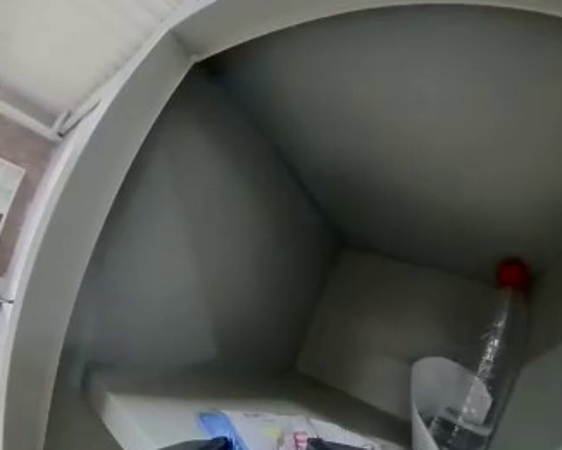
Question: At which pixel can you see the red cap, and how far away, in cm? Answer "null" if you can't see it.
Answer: <512, 275>, 23.2 centimetres

